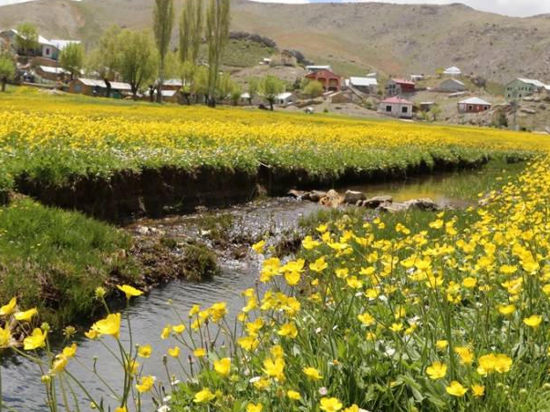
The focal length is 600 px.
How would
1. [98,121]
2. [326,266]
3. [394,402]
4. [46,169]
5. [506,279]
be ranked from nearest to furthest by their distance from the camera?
[394,402], [326,266], [506,279], [46,169], [98,121]

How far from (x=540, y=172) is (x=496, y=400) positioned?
536 inches

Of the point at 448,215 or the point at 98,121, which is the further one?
the point at 98,121

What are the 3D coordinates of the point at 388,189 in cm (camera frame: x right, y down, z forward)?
(381, -59, 2067)

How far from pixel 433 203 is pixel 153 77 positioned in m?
64.2

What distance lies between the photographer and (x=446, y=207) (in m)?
15.7

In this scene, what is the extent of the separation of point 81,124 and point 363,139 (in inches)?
552

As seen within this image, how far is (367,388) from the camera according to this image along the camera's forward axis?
3.60 m

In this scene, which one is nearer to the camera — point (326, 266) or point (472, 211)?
point (326, 266)

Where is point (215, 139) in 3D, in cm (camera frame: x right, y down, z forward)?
(-213, -240, 2127)

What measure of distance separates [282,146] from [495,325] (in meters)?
16.8

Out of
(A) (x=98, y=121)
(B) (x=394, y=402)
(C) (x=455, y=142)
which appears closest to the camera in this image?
(B) (x=394, y=402)

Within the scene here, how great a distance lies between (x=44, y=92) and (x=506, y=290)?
239 feet

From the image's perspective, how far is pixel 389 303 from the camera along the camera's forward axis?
4703mm

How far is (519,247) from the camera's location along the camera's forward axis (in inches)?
186

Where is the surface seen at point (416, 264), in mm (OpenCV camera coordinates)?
(943, 389, 4139)

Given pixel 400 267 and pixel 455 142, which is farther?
pixel 455 142

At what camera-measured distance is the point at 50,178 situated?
11614 mm

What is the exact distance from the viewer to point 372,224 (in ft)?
37.2

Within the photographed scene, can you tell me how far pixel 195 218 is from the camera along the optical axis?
13.5 metres

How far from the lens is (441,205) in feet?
53.3

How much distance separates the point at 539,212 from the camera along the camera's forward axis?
7.97 meters

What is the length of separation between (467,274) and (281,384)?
10.7ft
